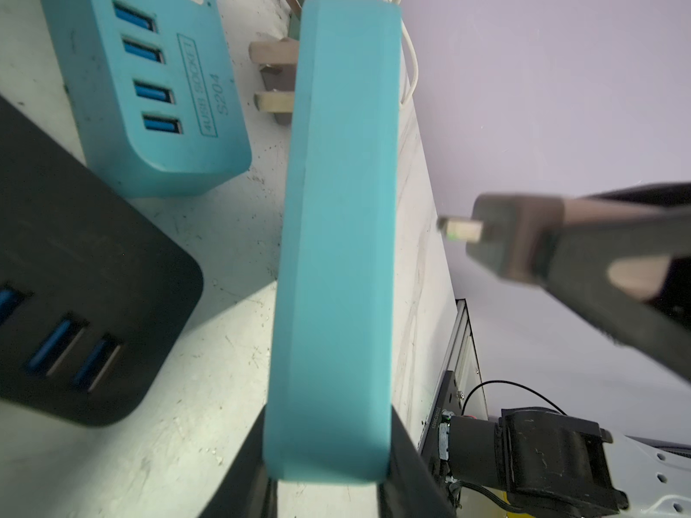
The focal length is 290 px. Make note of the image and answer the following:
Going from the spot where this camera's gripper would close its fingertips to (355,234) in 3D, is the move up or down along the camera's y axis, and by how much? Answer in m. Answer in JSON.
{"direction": "up", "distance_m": 0.056}

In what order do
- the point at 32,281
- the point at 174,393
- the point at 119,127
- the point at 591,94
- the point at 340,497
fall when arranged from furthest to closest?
1. the point at 591,94
2. the point at 340,497
3. the point at 174,393
4. the point at 119,127
5. the point at 32,281

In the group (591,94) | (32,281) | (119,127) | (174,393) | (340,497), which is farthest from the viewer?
(591,94)

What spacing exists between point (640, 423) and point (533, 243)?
877mm

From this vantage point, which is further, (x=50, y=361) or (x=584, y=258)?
(x=584, y=258)

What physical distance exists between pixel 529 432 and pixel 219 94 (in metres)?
0.378

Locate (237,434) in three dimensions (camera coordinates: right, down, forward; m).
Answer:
(-0.050, 0.075, 0.133)

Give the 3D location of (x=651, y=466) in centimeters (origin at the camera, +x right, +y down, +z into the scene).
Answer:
(27.7, 17.6, 28.4)

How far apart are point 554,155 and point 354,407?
1.891ft

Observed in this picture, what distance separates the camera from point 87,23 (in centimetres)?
8.0

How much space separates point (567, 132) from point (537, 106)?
6.1cm

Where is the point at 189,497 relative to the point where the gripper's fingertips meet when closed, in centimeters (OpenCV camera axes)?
(-5.5, 3.8, 1.7)

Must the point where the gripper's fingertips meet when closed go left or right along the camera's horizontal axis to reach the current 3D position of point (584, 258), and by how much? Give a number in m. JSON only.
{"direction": "right", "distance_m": 0.072}

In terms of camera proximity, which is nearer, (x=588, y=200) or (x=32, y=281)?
(x=32, y=281)

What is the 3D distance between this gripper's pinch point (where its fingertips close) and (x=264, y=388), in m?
0.066

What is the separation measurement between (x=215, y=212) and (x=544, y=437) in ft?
1.168

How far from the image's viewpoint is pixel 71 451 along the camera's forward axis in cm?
8.4

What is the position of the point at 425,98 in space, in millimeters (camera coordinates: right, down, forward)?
(143, -273, 533)

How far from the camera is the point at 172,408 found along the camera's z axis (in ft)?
0.361

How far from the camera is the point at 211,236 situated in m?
0.134

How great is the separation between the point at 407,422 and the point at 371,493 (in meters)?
0.087

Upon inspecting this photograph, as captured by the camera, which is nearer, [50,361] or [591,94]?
[50,361]

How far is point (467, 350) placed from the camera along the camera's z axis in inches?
23.01

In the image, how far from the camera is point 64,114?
0.092 m

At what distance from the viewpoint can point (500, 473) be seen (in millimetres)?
306

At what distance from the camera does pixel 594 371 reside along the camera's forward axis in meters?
0.641

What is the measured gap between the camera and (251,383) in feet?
0.469
